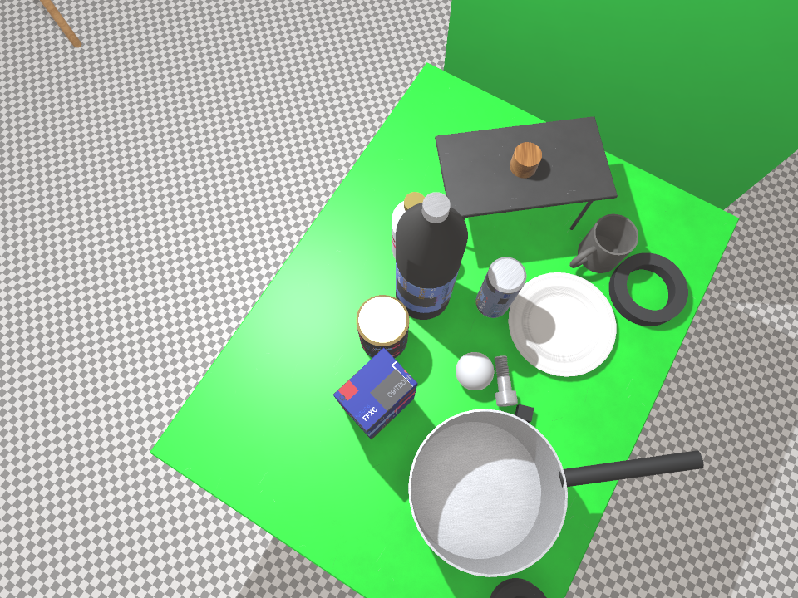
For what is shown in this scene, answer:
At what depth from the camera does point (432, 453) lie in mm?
834

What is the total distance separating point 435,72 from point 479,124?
0.134 meters

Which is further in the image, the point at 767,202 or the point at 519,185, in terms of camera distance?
the point at 767,202

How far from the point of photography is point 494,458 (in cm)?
83.3

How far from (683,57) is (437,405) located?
0.656 metres

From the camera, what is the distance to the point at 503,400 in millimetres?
834

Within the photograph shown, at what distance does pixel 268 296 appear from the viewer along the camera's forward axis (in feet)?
2.984

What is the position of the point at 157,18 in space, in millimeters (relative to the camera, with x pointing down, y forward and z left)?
(-966, 1961, 832)

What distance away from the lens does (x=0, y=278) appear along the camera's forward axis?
167.2 centimetres

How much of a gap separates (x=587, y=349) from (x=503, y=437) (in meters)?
0.190

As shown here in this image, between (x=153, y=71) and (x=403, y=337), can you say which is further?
(x=153, y=71)

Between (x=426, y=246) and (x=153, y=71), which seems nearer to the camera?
(x=426, y=246)

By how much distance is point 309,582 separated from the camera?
4.705 ft

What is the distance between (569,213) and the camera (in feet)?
3.142

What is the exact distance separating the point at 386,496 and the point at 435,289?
12.23 inches

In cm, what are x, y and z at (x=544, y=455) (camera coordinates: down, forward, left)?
(21.3, 77.2, -19.7)

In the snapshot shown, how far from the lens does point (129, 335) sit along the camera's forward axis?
1.623 meters

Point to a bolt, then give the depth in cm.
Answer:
(504, 384), 84.5 cm
